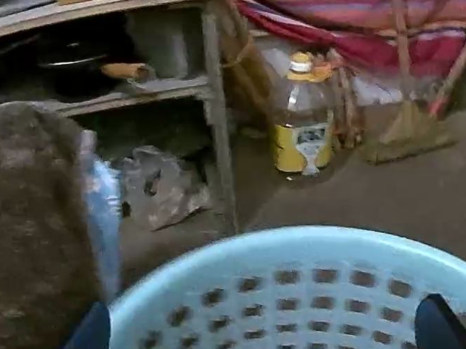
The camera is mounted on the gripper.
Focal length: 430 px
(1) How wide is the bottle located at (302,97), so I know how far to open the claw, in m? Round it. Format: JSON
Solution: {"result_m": 0.15}
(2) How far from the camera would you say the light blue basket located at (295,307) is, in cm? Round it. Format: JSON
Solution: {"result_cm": 26}
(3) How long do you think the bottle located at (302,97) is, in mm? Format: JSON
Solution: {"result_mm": 322}
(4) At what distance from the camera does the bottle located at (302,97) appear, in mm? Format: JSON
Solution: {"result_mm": 1001}
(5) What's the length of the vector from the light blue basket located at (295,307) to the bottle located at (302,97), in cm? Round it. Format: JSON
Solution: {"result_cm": 79}
